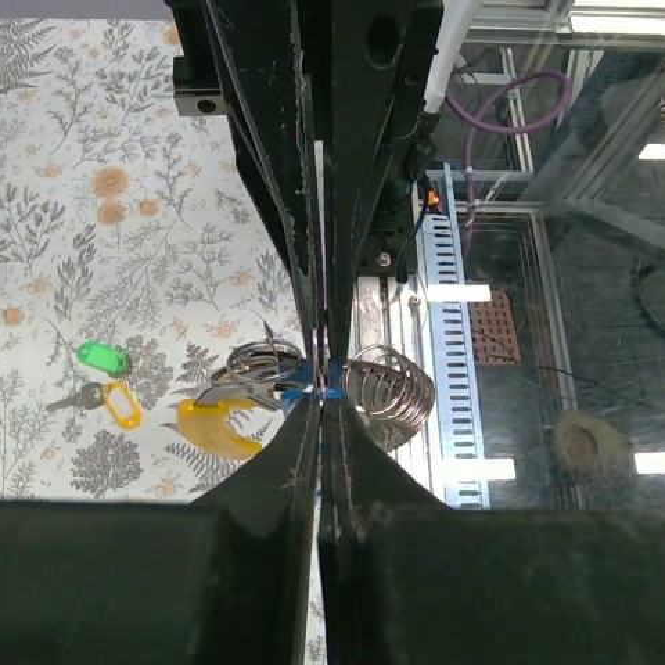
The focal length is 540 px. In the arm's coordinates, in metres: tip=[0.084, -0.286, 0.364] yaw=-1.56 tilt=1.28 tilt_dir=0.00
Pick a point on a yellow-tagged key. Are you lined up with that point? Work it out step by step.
Yellow-tagged key: pixel (121, 402)
Spot straight below the gripper: (304, 519)
Error right in the picture: about -0.172 m
Error up in the picture: about 0.103 m
Picture right, in the arm's axes = (cos(yaw), sin(yaw)) = (cos(-1.56), sin(-1.56)) = (0.011, -1.000)
Picture up, in the arm's axes = (-sin(yaw), cos(yaw)) = (1.000, 0.011)
Move = error right * picture right + error up * picture up = -0.172 * (0.011, -1.000) + 0.103 * (1.000, 0.011) = (0.101, 0.173) m
Goal = tip + move = (0.084, -0.286) + (0.101, 0.173) = (0.185, -0.113) m
Length of the move = sqrt(0.101^2 + 0.173^2) = 0.200 m
Lined up (within 0.02 m)? 0.200 >= 0.02, so no
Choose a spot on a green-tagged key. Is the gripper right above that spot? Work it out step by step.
Green-tagged key: pixel (93, 353)
Spot straight below the gripper: (304, 519)
Error right in the picture: about -0.203 m
Error up in the picture: about 0.148 m
Picture right, in the arm's axes = (cos(yaw), sin(yaw)) = (cos(-1.56), sin(-1.56)) = (0.011, -1.000)
Picture up, in the arm's axes = (-sin(yaw), cos(yaw)) = (1.000, 0.011)
Move = error right * picture right + error up * picture up = -0.203 * (0.011, -1.000) + 0.148 * (1.000, 0.011) = (0.146, 0.205) m
Goal = tip + move = (0.084, -0.286) + (0.146, 0.205) = (0.230, -0.081) m
Length of the move = sqrt(0.146^2 + 0.205^2) = 0.252 m
Lined up (within 0.02 m)? 0.252 >= 0.02, so no
